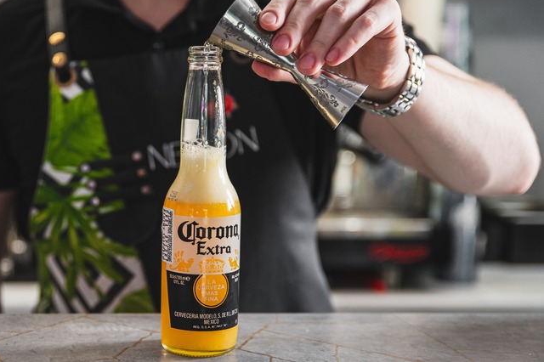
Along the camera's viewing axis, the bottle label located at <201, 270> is 88cm out.
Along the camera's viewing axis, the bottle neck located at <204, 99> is 90cm out.
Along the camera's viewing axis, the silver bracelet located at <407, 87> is 100cm out.
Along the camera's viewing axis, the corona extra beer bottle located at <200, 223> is 88cm out.
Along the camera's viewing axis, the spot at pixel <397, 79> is 99cm out.
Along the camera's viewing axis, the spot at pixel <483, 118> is 110cm out.
